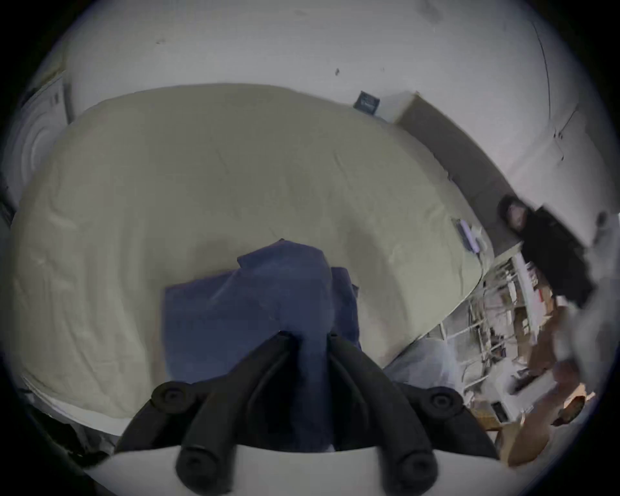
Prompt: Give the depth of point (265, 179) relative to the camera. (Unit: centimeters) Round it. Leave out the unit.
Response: 30

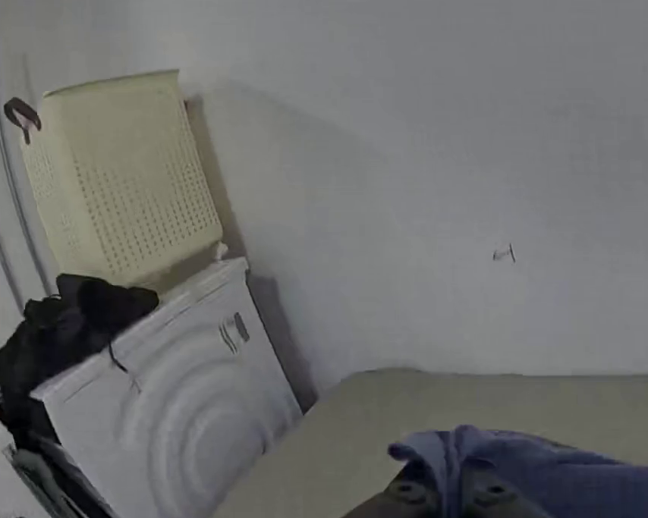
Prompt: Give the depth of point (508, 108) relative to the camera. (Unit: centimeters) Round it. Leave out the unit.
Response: 68

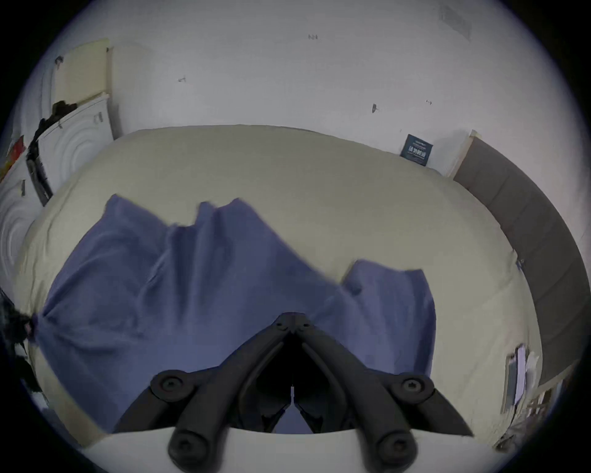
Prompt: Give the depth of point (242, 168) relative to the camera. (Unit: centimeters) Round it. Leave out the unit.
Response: 36

